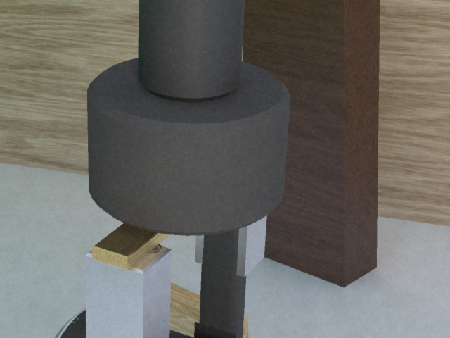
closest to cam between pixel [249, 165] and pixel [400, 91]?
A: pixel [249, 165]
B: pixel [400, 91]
A: pixel [249, 165]
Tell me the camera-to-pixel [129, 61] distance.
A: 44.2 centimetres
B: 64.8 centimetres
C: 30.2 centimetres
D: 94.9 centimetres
A: 44.2 centimetres
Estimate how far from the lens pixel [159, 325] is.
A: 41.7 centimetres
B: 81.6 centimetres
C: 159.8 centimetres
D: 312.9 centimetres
A: 41.7 centimetres
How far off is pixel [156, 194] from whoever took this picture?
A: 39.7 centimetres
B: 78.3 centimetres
A: 39.7 centimetres
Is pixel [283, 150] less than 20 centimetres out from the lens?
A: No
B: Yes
A: No
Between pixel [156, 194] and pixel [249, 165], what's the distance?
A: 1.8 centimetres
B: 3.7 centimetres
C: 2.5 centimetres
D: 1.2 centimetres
B: 3.7 centimetres
